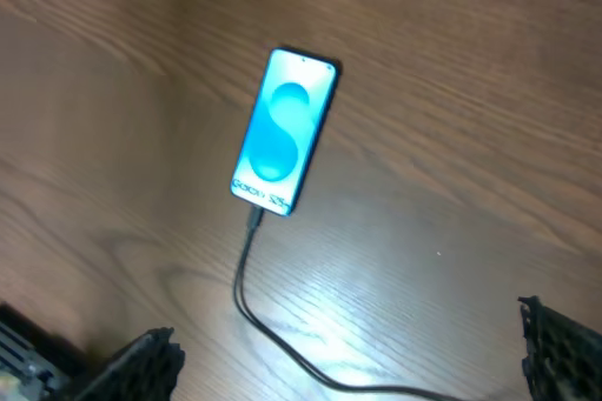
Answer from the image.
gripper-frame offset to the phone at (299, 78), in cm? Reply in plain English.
Move 3.6 centimeters to the left, 3.4 centimeters up and 31.5 centimeters forward.
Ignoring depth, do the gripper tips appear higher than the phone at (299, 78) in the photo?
No.
